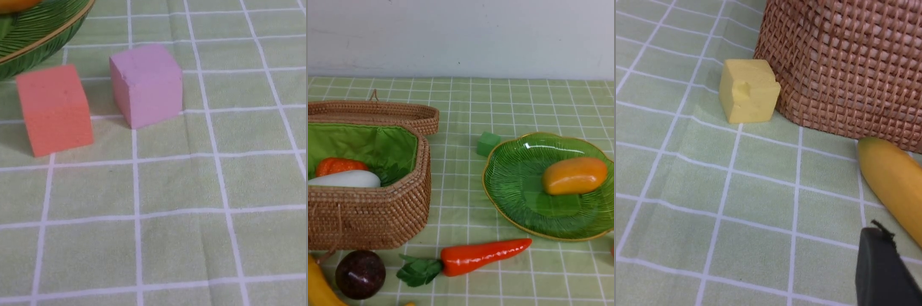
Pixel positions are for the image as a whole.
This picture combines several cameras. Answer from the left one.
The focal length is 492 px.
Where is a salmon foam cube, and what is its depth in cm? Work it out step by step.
Location: (54, 108)
Edges: (45, 68), (65, 149)
Span in pixels = sqrt((65 - 45)**2 + (149 - 68)**2) = 83 px
True span ~ 4.9 cm
Depth = focal length * true span / span in pixels = 492 * 4.9 / 83 = 29.0 cm
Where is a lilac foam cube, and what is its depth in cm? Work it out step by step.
Location: (146, 83)
Edges: (137, 47), (159, 121)
Span in pixels = sqrt((159 - 137)**2 + (121 - 47)**2) = 77 px
True span ~ 4.8 cm
Depth = focal length * true span / span in pixels = 492 * 4.8 / 77 = 30.7 cm
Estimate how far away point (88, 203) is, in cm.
26.6
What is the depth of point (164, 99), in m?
0.301
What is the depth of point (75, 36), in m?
0.381
